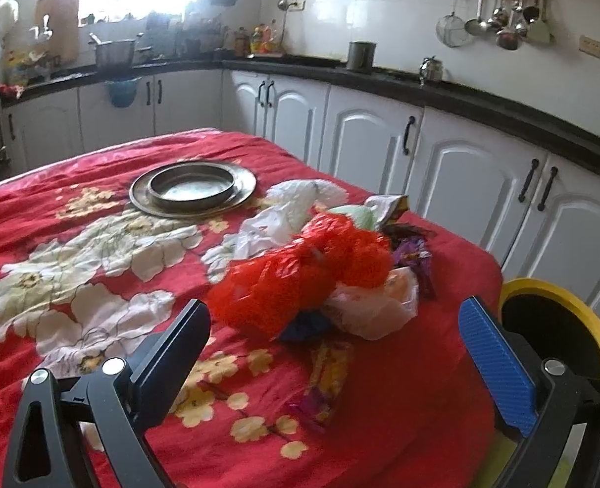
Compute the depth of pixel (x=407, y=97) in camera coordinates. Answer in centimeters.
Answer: Relative to the camera, pixel (x=407, y=97) sits at a depth of 80.9 cm.
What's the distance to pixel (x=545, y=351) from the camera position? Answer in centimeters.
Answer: The camera sees pixel (x=545, y=351) at a depth of 40.6 cm.
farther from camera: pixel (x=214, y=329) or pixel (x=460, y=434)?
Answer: Comparing pixel (x=214, y=329) with pixel (x=460, y=434), the object at greater depth is pixel (x=214, y=329).
